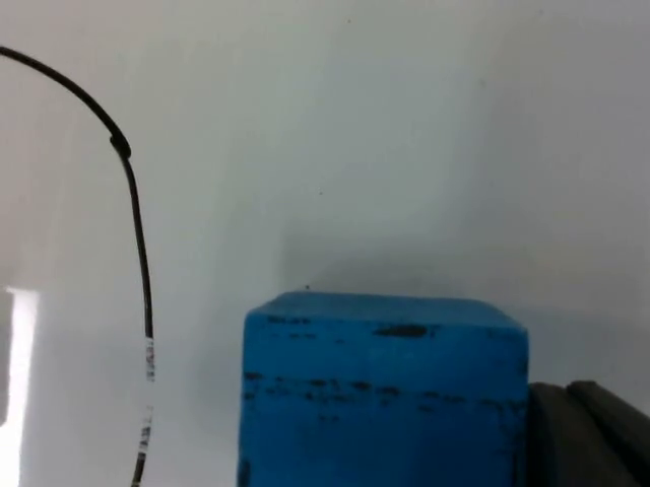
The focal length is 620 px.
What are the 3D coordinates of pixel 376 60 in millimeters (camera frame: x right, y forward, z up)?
(13, 158, 51)

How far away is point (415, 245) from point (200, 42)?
77mm

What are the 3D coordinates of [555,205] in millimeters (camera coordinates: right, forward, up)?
(57, 153, 14)

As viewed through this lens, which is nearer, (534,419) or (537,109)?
(534,419)

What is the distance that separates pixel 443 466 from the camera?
0.105 m

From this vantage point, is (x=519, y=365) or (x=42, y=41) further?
(x=42, y=41)

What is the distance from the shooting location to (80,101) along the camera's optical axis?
0.168 meters

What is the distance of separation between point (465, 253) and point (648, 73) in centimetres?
6.1

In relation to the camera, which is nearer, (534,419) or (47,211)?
(534,419)

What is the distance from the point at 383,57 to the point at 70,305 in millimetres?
106

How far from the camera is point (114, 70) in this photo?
16.7 centimetres

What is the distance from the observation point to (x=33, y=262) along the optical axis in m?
0.170

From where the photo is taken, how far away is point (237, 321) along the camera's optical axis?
0.163 meters

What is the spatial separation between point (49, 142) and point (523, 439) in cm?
14.0

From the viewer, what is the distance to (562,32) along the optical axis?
0.152m

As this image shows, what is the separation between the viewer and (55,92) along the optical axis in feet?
0.554

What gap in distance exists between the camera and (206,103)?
0.536 feet

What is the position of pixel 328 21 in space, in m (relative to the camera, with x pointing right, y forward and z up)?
(0.001, 0.159, 0.061)

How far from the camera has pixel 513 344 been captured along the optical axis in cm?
10.4

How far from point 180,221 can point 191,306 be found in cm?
2.3

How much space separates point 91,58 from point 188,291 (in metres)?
0.068
